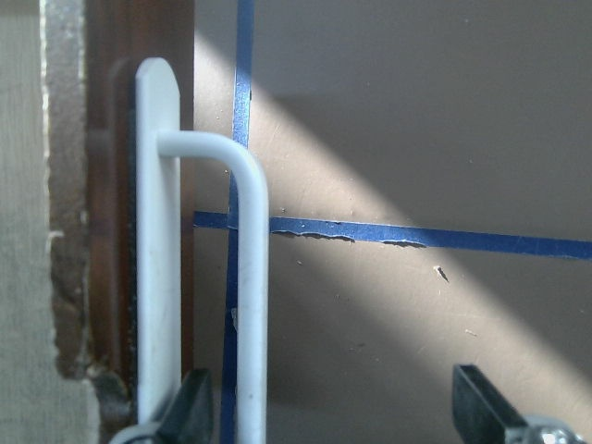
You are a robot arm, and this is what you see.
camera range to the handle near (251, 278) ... 122 mm
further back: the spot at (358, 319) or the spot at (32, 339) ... The spot at (358, 319)
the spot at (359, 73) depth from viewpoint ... 247 mm
